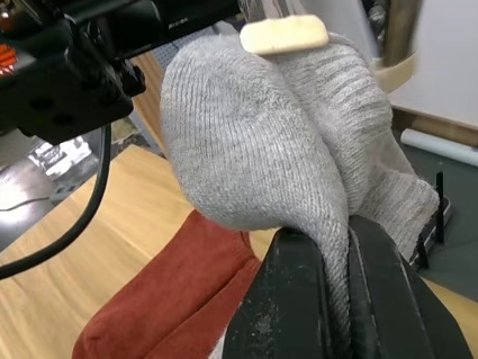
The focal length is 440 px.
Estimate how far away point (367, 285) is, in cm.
6.8
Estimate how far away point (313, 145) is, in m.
0.090
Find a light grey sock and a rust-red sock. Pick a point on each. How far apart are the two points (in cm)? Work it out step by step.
Light grey sock: at (332, 81), depth ≈ 10.7 cm
Rust-red sock: at (204, 256), depth ≈ 38.9 cm
Offset across the image ≈ 12.4 cm
Depth offset = 38.9 - 10.7 = 28.2 cm
Total distance = √(offset across the image² + depth offset²) = √(12.4² + 28.2²) = 30.8 cm
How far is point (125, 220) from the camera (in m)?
0.478
